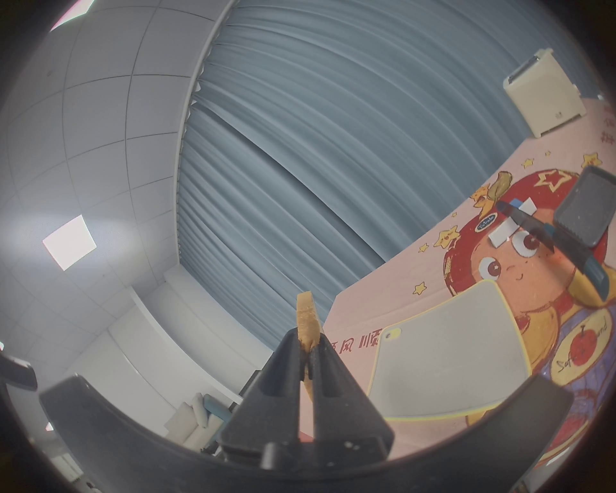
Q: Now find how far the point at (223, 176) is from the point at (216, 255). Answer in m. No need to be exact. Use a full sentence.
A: The distance separating the point at (216, 255) and the point at (223, 176) is roughly 1.2 m.
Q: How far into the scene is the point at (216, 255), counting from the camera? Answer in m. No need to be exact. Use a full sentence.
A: The point at (216, 255) has a depth from the camera of 2.1 m.
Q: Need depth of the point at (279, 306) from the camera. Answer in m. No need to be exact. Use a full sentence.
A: By my estimate, the point at (279, 306) is 2.0 m from the camera.
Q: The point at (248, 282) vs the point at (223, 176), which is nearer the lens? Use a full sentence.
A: Of the point at (223, 176) and the point at (248, 282), the one nearer the lens is the point at (223, 176).
